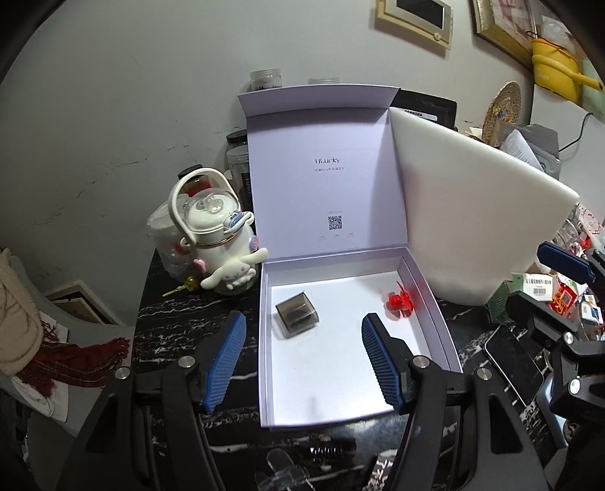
<question>Estimate how far the box near <340, 358> lies from the cube near <296, 314> in the physical scene. Report lengths in cm. Use a full sentence.</question>
<answer>The direct distance between the cube near <296, 314> and the box near <340, 358> works out to 8.2 cm.</answer>
<question>What's the spatial distance between the point at <271, 295> and the point at <380, 408> (cm)? Use a full sentence.</question>
<answer>The distance of the point at <271, 295> from the point at <380, 408> is about 22.9 cm.</answer>
<question>Can you tell how far the box near <340, 358> is from the camera (cm)? Use a full sentence.</question>
<answer>From the lens, the box near <340, 358> is about 27.6 cm away.</answer>
<question>Who's closer to the camera, the point at <303, 65> or the cube near <296, 314>? Use a full sentence.</question>
<answer>In this photo, of the point at <303, 65> and the cube near <296, 314>, the one closer to the camera is the cube near <296, 314>.</answer>
<question>how far is the point at <152, 86> from the point at <429, 82> in real life
Report lengths in cm. Use a full sentence.</question>
<answer>As the crow flies, the point at <429, 82> to the point at <152, 86> is 66.0 cm.</answer>
